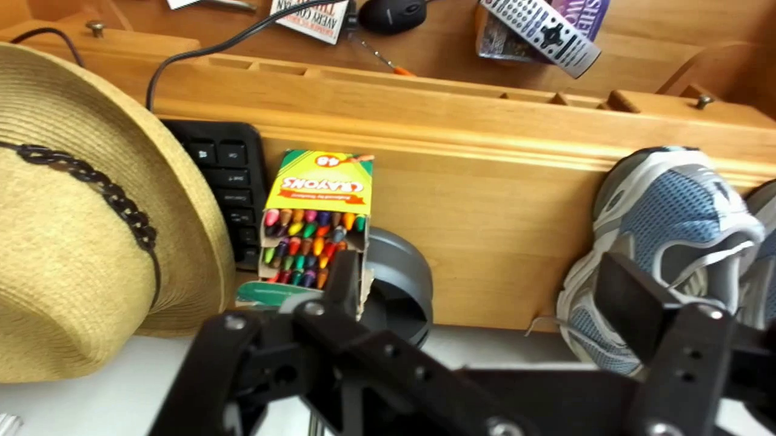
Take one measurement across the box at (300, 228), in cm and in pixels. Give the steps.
Physical size ~ 7.3 cm
Endpoints: (261, 226), (368, 234)
Apparent size = sqrt((368 - 261)**2 + (234 - 226)**2) = 107 px
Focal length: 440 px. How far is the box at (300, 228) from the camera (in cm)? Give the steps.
Depth = focal length * physical size / apparent size = 440 * 7.3 / 107 = 30.0 cm
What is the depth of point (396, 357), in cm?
9.0
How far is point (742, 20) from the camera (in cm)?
73.0
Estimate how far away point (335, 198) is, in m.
0.32
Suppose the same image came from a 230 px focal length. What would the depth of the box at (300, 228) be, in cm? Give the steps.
Depth = focal length * physical size / apparent size = 230 * 7.3 / 107 = 15.7 cm
